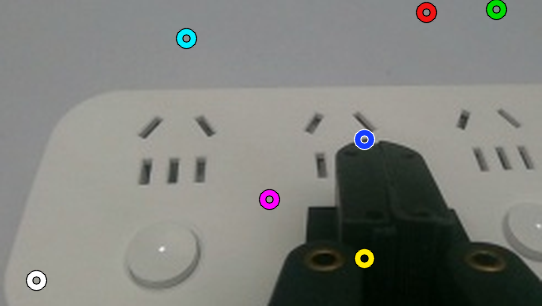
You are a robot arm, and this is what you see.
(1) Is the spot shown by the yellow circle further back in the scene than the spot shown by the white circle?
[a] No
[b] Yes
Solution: [a] No
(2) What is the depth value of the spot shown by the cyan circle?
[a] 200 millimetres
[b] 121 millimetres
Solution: [a] 200 millimetres
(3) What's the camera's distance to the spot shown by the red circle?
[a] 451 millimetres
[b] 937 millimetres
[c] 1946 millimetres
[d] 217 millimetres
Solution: [d] 217 millimetres
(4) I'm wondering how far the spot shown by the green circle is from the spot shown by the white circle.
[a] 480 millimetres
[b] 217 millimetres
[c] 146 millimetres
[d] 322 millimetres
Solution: [b] 217 millimetres
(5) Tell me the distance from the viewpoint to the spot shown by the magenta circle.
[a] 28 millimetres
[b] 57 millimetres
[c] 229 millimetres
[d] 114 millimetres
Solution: [d] 114 millimetres
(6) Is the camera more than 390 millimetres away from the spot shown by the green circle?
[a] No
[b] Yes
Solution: [a] No
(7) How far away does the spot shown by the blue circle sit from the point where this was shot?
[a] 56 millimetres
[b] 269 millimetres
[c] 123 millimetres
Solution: [c] 123 millimetres
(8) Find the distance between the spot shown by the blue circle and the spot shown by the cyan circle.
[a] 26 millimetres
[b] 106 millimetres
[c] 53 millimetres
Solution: [b] 106 millimetres
